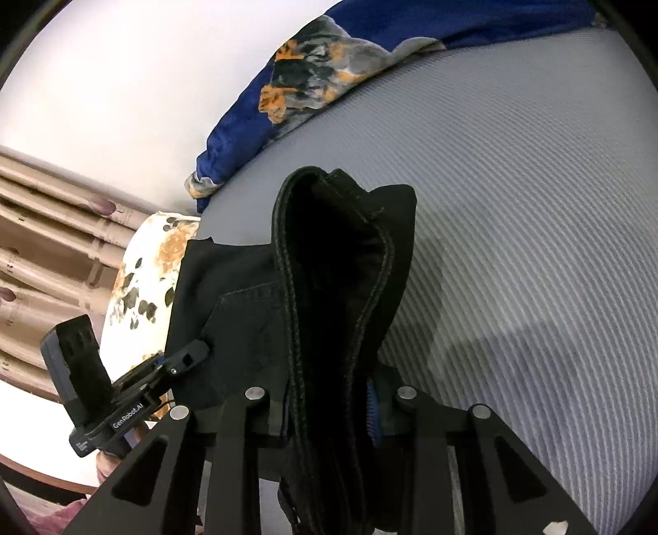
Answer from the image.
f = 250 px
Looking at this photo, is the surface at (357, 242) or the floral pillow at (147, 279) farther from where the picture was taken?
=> the floral pillow at (147, 279)
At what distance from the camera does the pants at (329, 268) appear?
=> roughly 3.8 inches
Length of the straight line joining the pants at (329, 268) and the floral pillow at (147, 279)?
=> roughly 30.2 inches
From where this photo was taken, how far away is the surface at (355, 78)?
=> roughly 10.0 inches
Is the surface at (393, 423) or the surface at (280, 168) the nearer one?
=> the surface at (393, 423)
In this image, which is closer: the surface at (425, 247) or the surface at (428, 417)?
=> the surface at (428, 417)
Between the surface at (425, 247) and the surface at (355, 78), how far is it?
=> roughly 10.1 inches
